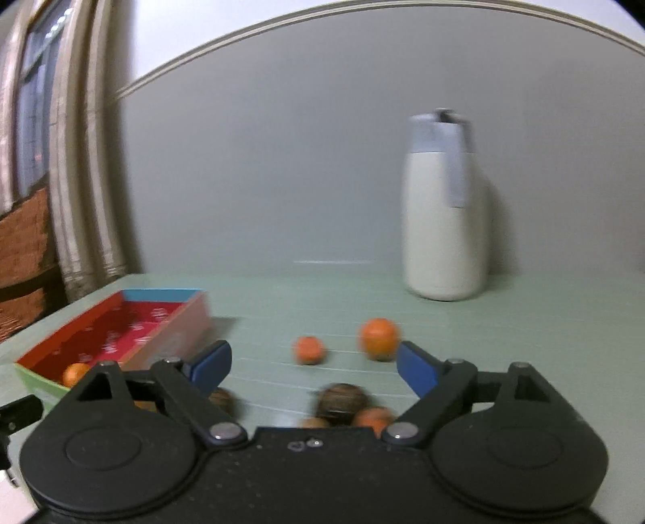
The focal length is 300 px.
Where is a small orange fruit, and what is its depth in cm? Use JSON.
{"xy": [379, 333], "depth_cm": 28.7}
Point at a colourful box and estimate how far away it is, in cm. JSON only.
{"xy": [135, 328], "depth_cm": 40.7}
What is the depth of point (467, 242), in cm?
37.2
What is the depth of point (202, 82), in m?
0.55
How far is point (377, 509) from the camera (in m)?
0.04
